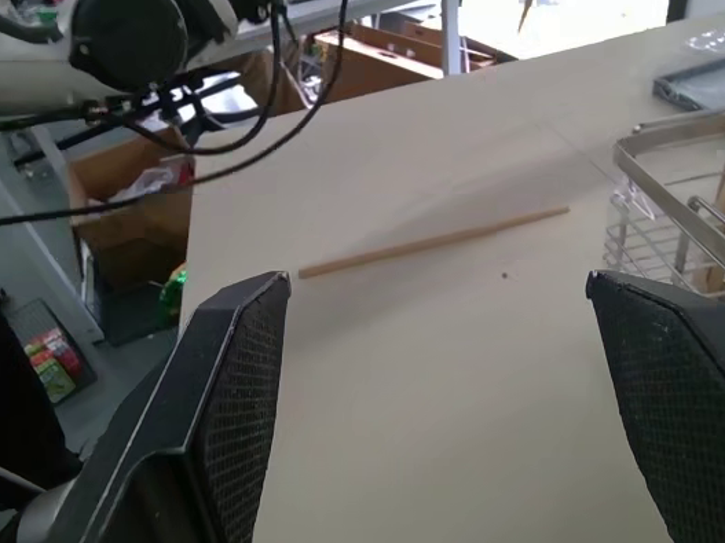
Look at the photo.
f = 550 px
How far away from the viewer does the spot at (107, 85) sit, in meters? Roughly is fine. Around 0.31 m
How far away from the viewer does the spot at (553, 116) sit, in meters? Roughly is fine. Around 0.60 m
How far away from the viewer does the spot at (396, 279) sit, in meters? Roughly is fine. Around 0.44 m
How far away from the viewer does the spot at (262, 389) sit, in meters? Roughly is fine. Around 0.08 m
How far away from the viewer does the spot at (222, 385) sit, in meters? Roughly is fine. Around 0.07 m
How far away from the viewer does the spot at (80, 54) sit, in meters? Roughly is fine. Around 0.30 m
